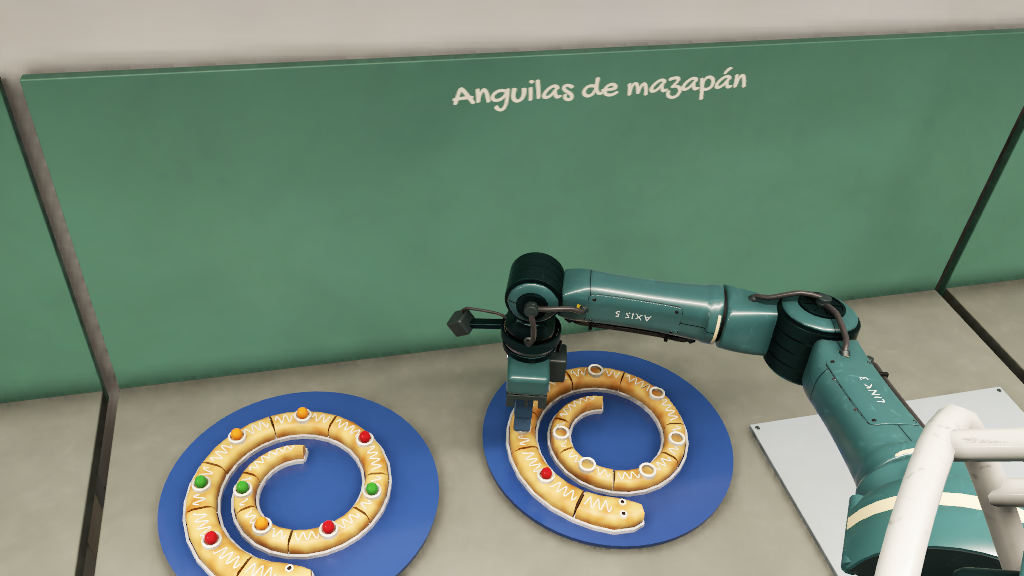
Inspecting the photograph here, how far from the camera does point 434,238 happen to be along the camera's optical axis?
1163 millimetres

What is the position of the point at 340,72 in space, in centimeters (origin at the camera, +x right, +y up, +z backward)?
(-19.3, 24.3, -98.2)

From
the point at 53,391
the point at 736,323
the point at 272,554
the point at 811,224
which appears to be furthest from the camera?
the point at 811,224

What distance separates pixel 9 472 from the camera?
1.080 meters

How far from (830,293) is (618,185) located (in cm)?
47.5

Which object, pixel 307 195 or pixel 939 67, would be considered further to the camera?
pixel 939 67

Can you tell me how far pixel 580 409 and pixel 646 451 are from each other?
0.104 m

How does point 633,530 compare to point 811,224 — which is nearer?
point 633,530

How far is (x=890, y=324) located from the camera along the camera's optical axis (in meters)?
1.404

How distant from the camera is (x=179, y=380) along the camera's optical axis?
1215 mm

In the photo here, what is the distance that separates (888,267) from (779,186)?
307mm

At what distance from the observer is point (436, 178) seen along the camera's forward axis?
3.619 feet

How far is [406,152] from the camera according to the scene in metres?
1.069

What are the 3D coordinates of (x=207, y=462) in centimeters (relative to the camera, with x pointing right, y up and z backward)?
(-37.5, -21.5, -107.5)

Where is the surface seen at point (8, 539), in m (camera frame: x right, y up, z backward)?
(-0.583, -0.291, -1.009)

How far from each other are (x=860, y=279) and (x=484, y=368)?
25.23 inches

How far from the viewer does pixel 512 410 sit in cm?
119.1

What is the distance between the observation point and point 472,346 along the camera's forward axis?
1.304 meters

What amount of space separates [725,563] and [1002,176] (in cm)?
77.2

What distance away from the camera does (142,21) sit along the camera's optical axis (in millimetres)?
915

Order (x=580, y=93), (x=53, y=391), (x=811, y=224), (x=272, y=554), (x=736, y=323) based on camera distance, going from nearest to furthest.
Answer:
(x=736, y=323) → (x=272, y=554) → (x=580, y=93) → (x=53, y=391) → (x=811, y=224)

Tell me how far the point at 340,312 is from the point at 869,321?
0.839 m

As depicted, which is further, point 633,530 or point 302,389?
point 302,389
